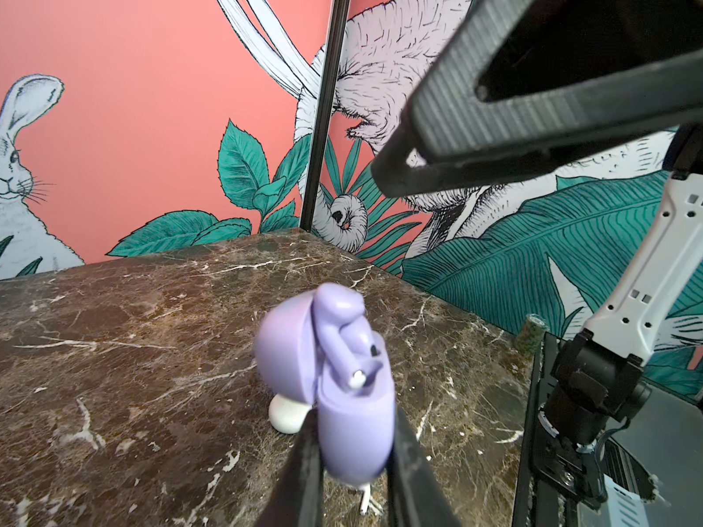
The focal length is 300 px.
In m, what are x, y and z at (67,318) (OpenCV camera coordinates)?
(-0.393, 0.071, 0.417)

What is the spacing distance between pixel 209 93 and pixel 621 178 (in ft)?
2.84

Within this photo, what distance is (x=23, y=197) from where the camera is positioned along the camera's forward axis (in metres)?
0.47

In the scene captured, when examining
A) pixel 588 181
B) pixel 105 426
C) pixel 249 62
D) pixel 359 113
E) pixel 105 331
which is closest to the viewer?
pixel 105 426

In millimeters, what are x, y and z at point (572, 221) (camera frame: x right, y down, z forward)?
(473, -85, 625)

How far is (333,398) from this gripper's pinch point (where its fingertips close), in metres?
0.03

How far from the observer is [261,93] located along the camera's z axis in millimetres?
747

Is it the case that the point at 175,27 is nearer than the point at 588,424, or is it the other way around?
the point at 588,424

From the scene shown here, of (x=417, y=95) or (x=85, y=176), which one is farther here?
(x=85, y=176)

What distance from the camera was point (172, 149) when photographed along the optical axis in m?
0.62

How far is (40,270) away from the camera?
518mm

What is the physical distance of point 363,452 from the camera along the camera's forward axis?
70mm

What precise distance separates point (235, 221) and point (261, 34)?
0.43 metres

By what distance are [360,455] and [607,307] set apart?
408 millimetres

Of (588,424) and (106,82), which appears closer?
(588,424)

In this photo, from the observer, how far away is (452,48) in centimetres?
6.0

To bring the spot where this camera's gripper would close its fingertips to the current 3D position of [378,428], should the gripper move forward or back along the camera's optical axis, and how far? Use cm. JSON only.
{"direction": "back", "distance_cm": 2.5}

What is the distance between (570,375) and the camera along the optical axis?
14.44 inches

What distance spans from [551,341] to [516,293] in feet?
0.39

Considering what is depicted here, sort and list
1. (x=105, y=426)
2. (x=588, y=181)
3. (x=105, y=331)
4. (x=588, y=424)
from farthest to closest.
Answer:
(x=588, y=181) > (x=105, y=331) > (x=588, y=424) > (x=105, y=426)

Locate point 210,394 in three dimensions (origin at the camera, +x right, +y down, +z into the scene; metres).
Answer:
(-0.169, 0.147, 0.362)

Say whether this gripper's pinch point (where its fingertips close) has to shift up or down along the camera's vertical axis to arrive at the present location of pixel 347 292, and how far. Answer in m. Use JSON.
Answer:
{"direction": "up", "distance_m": 0.039}

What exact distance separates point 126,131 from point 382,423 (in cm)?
69.2

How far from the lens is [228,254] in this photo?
2.245 ft

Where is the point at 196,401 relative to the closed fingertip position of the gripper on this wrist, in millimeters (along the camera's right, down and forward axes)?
(-182, 101, 254)

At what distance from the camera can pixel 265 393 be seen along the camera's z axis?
38.0 cm

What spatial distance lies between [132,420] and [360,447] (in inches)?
14.01
